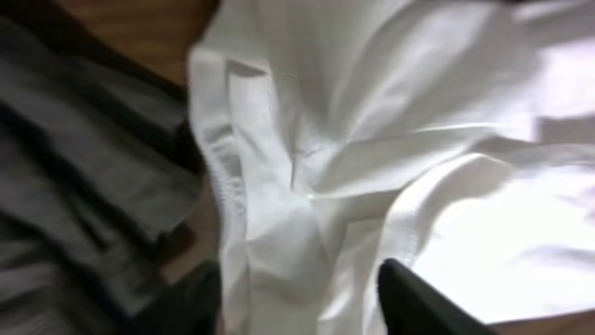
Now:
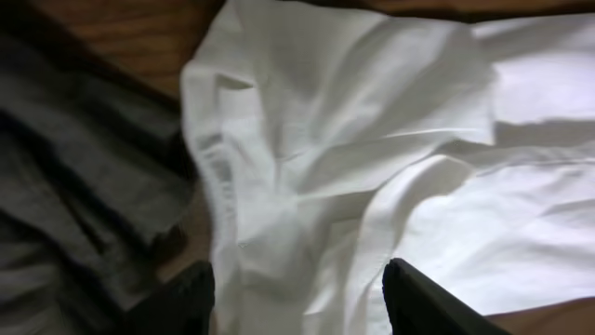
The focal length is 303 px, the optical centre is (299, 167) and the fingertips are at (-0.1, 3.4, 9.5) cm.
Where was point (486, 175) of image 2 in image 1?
[526, 176]
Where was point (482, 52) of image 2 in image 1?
[528, 36]
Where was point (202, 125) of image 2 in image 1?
[210, 115]
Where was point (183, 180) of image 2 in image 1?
[190, 175]
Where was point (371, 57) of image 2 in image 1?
[399, 41]
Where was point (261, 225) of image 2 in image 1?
[273, 224]
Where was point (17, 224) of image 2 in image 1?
[12, 222]
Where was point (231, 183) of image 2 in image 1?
[242, 179]
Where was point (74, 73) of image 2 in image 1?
[73, 58]
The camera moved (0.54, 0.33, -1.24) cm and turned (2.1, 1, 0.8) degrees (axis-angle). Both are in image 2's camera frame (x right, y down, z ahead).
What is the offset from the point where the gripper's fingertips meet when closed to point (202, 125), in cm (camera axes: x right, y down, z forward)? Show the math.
Match in image 1: (210, 115)
Lens distortion: small
With the camera's turn undone = (210, 115) rotated by (-2.1, -1, -0.8) degrees = (204, 127)
Parallax in x = 204 - 202 = 2 px, too small to triangulate
Estimated depth ~ 15.9 cm
Right of the camera = (x - centre x) * depth / focal length = (202 - 299) * 15.9 / 303 = -5.1 cm
Down from the camera = (y - centre y) * depth / focal length = (125 - 167) * 15.9 / 303 = -2.2 cm
From the fingertips = (right, down, depth) - fingertips = (-5.1, -2.2, 15.9) - (-0.1, 3.4, 9.5) = (-5.0, -5.6, 6.4) cm
Is that point where the fingertips would close? no
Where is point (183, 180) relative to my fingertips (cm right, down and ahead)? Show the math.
Match in image 1: (190, 175)
Lens distortion: small
With the camera's turn undone = (190, 175) rotated by (-2.1, -1, -0.8) degrees = (184, 188)
Parallax in y = 188 - 180 = 8 px, too small to triangulate
Estimated depth ~ 16.4 cm
Right of the camera = (x - centre x) * depth / focal length = (183 - 299) * 16.4 / 303 = -6.3 cm
Down from the camera = (y - centre y) * depth / focal length = (180 - 167) * 16.4 / 303 = 0.7 cm
From the fingertips = (right, down, depth) - fingertips = (-6.3, 0.7, 16.4) - (-0.1, 3.4, 9.5) = (-6.2, -2.7, 6.9) cm
Is that point where the fingertips would close? no
